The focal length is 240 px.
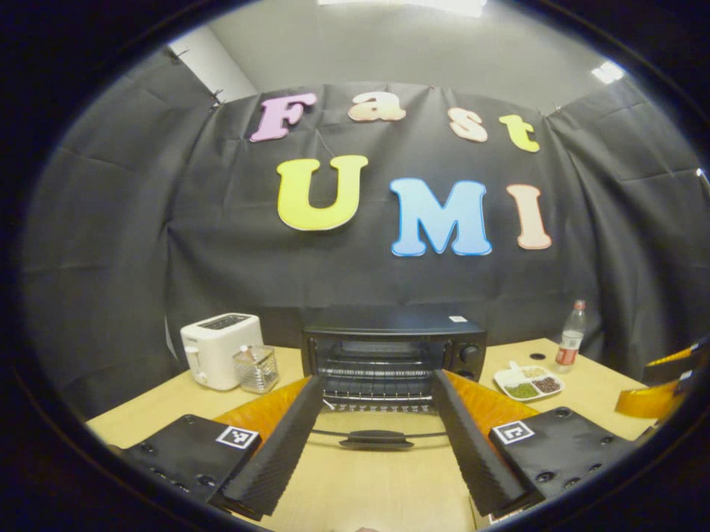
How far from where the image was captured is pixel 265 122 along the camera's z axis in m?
0.894

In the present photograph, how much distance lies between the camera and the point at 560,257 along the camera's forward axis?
0.723 meters

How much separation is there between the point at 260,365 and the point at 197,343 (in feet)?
0.533

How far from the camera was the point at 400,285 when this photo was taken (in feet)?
2.596

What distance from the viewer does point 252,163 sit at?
0.852m

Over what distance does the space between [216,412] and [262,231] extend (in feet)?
2.242

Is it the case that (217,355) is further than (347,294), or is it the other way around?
(347,294)

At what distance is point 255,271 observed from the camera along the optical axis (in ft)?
2.647

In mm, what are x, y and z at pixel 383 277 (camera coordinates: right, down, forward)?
(97, 44, 797)

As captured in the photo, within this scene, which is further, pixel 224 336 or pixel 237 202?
pixel 237 202

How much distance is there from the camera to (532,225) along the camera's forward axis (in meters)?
0.758

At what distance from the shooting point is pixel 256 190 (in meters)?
0.833

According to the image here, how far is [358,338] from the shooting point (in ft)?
1.360

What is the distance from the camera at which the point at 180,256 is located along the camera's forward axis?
781 millimetres

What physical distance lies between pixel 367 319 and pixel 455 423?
429 mm

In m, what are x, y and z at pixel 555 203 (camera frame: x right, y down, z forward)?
(0.905, -0.337, 0.755)

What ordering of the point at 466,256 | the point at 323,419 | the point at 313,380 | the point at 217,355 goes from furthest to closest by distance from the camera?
the point at 466,256, the point at 217,355, the point at 323,419, the point at 313,380

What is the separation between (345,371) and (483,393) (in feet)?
1.651

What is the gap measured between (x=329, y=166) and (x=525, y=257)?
2.851ft

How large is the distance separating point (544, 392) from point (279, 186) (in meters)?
1.107

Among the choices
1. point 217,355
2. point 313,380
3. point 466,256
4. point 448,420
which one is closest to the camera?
point 448,420

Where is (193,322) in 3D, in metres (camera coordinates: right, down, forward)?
(-0.679, 0.259, 0.792)

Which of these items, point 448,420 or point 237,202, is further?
point 237,202
